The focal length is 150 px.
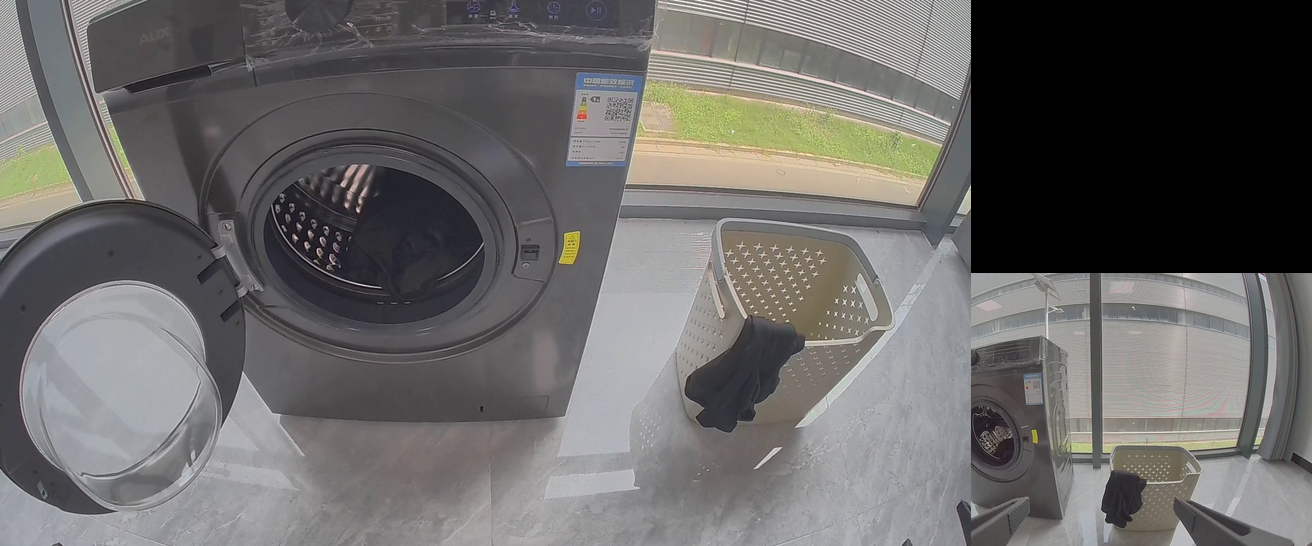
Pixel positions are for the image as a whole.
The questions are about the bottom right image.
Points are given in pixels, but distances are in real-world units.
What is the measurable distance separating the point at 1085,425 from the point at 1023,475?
67.9 centimetres

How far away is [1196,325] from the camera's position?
1181 mm

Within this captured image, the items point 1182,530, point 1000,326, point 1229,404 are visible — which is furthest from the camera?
point 1229,404

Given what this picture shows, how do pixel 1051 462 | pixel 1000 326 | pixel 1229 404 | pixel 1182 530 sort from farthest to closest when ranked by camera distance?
pixel 1229 404, pixel 1000 326, pixel 1182 530, pixel 1051 462

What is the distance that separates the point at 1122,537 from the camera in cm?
58.1

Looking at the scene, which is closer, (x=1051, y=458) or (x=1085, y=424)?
(x=1051, y=458)

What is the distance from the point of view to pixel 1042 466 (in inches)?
19.69

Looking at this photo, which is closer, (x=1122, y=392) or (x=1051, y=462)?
(x=1051, y=462)

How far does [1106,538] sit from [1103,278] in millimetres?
1590

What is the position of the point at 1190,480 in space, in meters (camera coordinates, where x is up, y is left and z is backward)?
(-0.271, -0.203, -0.584)

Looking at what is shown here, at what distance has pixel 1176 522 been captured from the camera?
64.2cm

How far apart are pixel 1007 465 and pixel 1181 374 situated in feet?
4.176

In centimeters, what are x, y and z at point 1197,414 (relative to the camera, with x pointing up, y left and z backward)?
(-3.5, -48.6, -136.6)

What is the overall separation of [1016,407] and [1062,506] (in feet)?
1.690

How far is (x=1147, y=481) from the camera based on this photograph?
0.833 meters

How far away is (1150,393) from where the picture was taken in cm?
121.0

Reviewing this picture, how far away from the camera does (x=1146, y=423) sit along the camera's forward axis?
126.4 cm

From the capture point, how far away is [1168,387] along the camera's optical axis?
4.053ft

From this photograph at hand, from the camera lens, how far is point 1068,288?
895 mm

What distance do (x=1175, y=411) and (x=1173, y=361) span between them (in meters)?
0.399

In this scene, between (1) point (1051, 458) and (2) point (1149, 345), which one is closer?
(1) point (1051, 458)

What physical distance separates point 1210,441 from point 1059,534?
4.739 ft

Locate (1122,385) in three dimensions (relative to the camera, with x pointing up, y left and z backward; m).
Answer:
(0.179, 0.132, -1.139)
